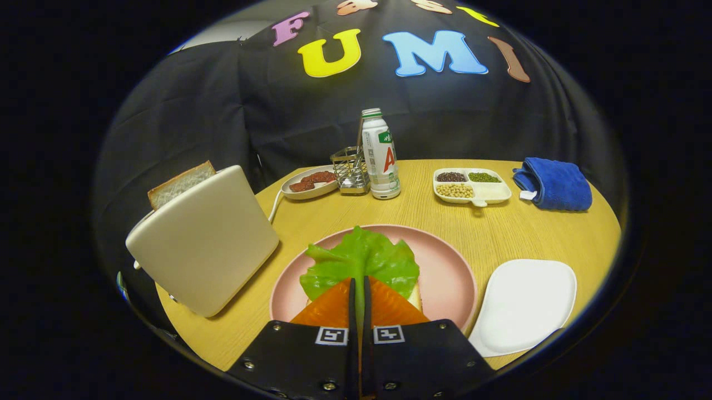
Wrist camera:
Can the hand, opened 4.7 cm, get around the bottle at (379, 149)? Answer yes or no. No
